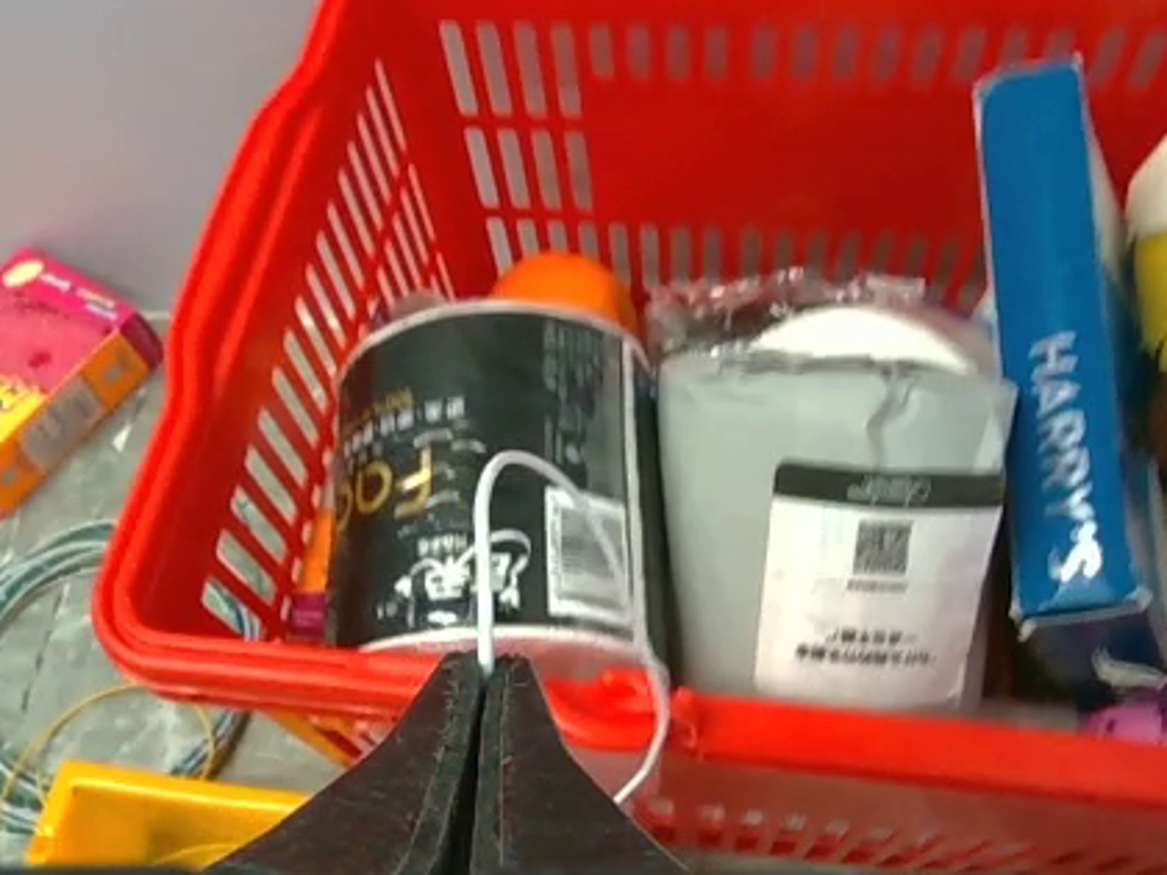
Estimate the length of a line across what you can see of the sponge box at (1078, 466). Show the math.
Real span ≈ 20.6 cm
Edges: (1036, 65), (1103, 703)
Span in pixels = √((1103 - 1036)² + (703 - 65)²) = 642 px
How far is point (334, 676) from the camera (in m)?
0.268
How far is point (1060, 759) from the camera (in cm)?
24.6
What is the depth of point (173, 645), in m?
0.276
